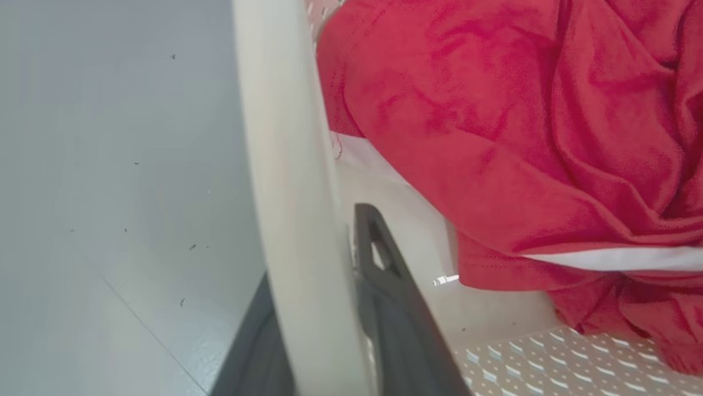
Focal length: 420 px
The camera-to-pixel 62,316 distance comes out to 0.212 meters.
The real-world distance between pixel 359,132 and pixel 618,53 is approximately 0.133 meters.
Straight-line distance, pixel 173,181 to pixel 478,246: 0.166 meters.
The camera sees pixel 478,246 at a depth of 0.210 meters.
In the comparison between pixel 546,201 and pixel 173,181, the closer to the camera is pixel 546,201.
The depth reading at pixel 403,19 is 0.197 meters.
